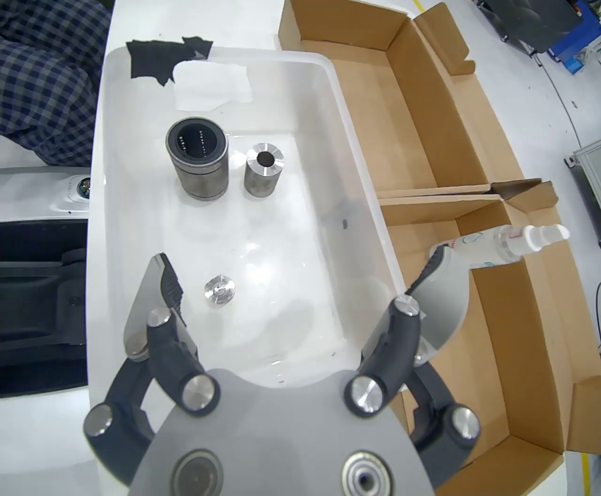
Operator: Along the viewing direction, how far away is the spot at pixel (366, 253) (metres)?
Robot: I'd say 0.197 m.
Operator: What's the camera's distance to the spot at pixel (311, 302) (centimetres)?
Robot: It's 25.3 cm away.
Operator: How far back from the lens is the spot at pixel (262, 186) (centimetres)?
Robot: 24.3 cm.
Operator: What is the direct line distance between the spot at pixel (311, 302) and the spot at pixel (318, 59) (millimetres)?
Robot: Estimated: 249 mm.
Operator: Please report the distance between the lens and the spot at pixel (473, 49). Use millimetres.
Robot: 1901 mm or so.
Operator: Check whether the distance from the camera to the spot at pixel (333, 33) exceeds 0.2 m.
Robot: Yes.
